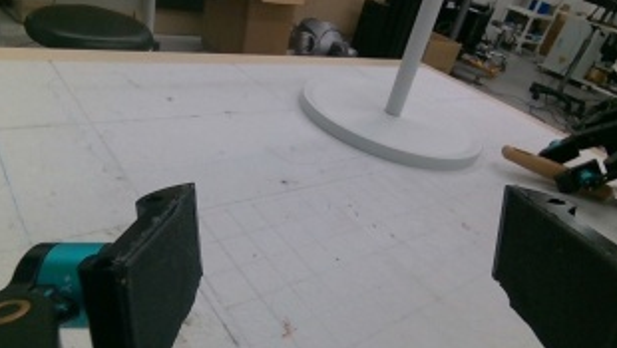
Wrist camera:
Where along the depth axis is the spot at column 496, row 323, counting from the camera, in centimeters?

~25.3 cm.

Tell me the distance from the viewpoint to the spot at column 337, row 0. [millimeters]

~3163 mm.

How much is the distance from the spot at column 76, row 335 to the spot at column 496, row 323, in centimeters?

~22.5 cm.

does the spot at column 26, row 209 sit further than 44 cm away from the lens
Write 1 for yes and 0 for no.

0

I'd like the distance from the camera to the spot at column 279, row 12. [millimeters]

~2276 mm.

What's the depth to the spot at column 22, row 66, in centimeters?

~39.3 cm.

